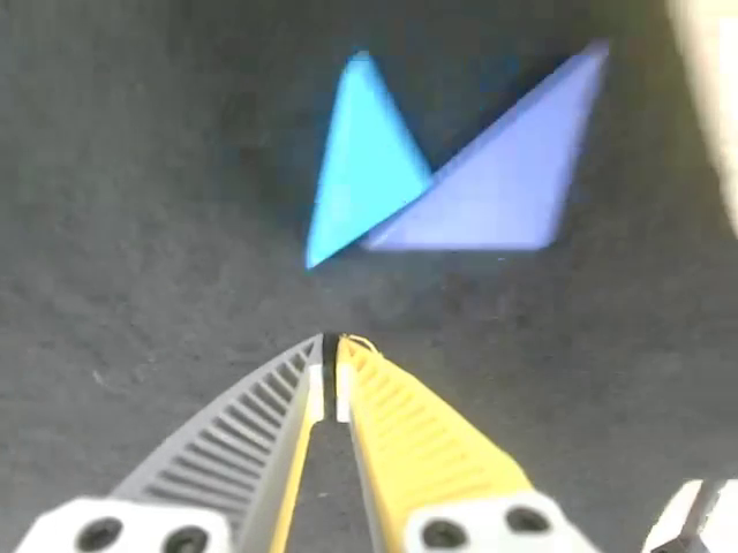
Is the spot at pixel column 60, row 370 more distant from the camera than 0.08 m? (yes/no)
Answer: yes
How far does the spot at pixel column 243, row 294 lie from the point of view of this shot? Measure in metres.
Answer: 0.143 m
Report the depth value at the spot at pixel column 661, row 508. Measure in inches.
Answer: 8.8 in
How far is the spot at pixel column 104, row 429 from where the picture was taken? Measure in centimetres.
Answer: 15.8 cm
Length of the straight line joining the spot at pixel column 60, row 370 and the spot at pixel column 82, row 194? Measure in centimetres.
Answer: 5.3 cm
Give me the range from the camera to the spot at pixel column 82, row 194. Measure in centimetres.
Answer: 12.5 cm
